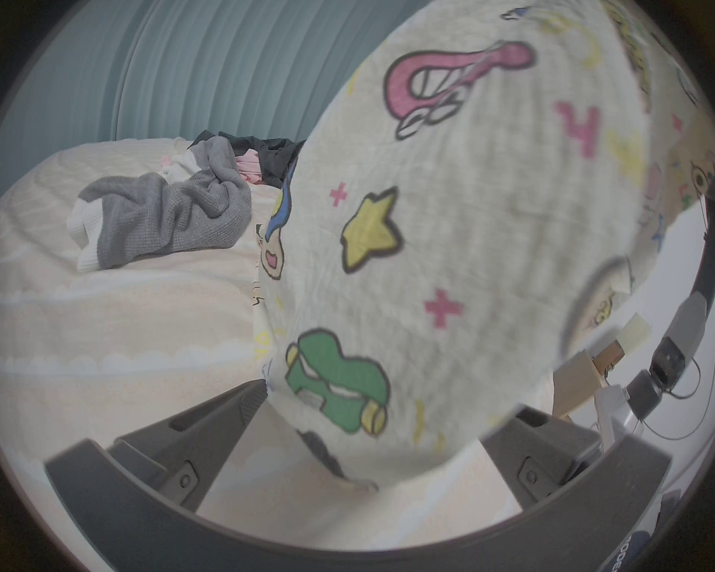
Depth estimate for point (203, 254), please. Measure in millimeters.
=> about 168 mm
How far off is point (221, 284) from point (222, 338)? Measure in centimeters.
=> about 5.1 cm
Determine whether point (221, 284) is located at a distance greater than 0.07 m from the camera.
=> yes
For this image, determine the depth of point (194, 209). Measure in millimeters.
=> about 161 mm
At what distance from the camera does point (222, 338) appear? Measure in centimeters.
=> about 12.1 cm
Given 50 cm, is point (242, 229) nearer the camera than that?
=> yes
